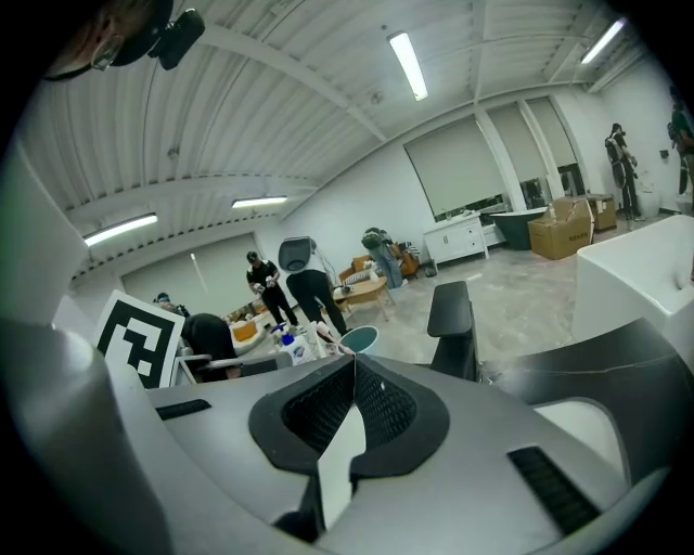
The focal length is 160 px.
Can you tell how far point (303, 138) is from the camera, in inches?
79.2
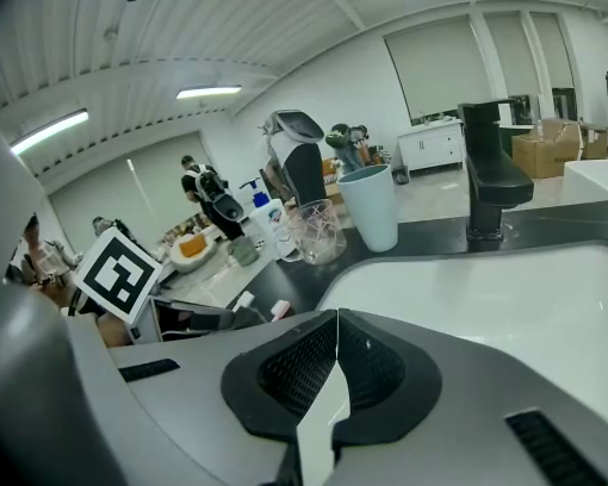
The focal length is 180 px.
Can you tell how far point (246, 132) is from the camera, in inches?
167.7
